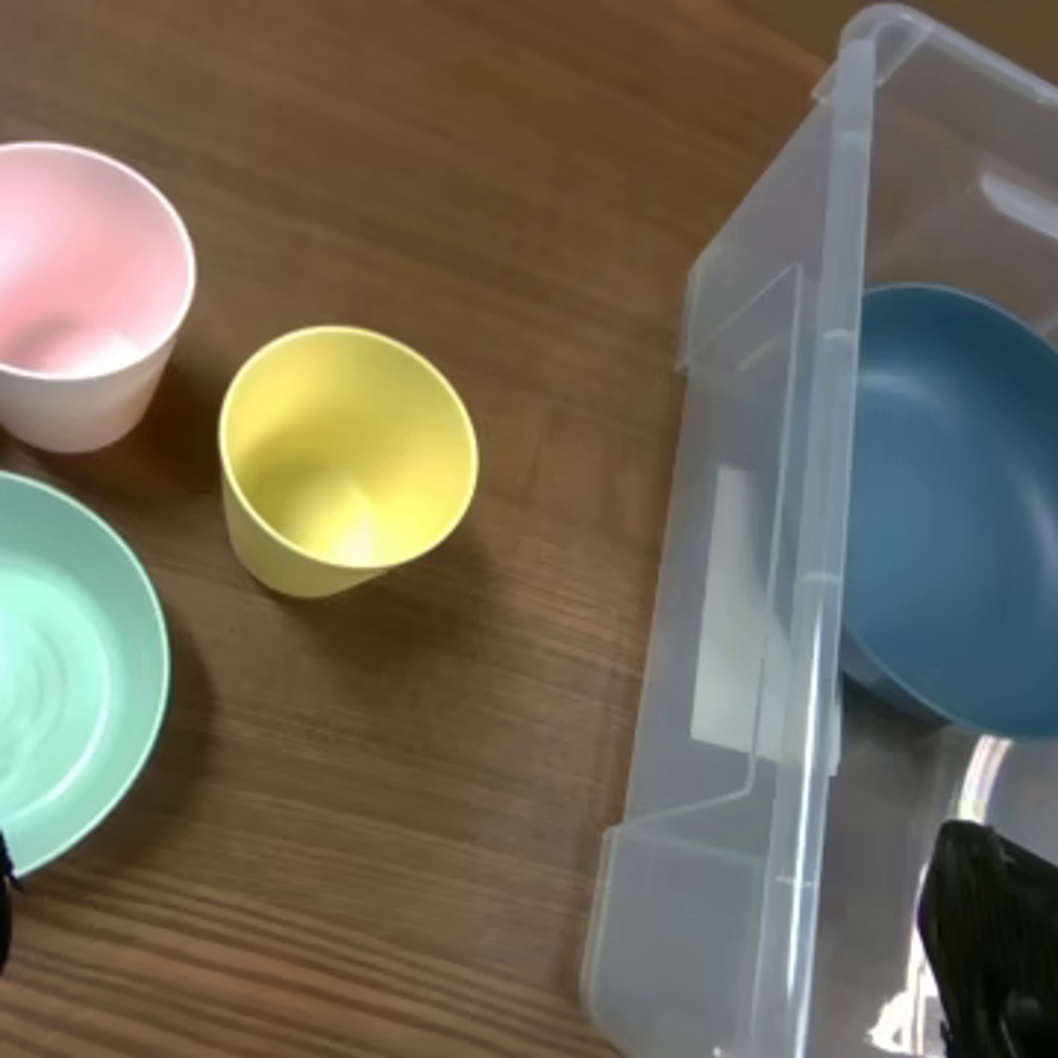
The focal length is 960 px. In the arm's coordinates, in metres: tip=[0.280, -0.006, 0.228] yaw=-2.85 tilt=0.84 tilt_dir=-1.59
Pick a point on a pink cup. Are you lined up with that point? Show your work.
Pink cup: pixel (48, 260)
Going straight down, the gripper lands at: (230, 857)
Error right in the picture ≈ -0.080 m
Error up in the picture ≈ 0.187 m
Picture right, in the arm's axes = (cos(yaw), sin(yaw)) = (cos(-2.85), sin(-2.85)) = (-0.958, -0.287)
Picture up, in the arm's axes = (-sin(yaw), cos(yaw)) = (0.287, -0.958)
Move = error right × picture right + error up × picture up = -0.080 × (-0.958, -0.287) + 0.187 × (0.287, -0.958) = (0.130, -0.156) m
Goal = tip + move = (0.280, -0.006) + (0.130, -0.156) = (0.410, -0.162) m
Distance to move = √(0.130² + (-0.156)²) = 0.203 m
Lined up (within 0.02 m)? 0.203 ≥ 0.02, so no
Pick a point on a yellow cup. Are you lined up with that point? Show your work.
Yellow cup: pixel (348, 439)
Going straight down, the gripper lands at: (230, 857)
Error right in the picture ≈ 0.026 m
Error up in the picture ≈ 0.143 m
Picture right, in the arm's axes = (cos(yaw), sin(yaw)) = (cos(-2.85), sin(-2.85)) = (-0.958, -0.287)
Picture up, in the arm's axes = (-sin(yaw), cos(yaw)) = (0.287, -0.958)
Move = error right × picture right + error up × picture up = 0.026 × (-0.958, -0.287) + 0.143 × (0.287, -0.958) = (0.016, -0.144) m
Goal = tip + move = (0.280, -0.006) + (0.016, -0.144) = (0.296, -0.150) m
Distance to move = √(0.016² + (-0.144)²) = 0.145 m
Lined up (within 0.02 m)? 0.145 ≥ 0.02, so no
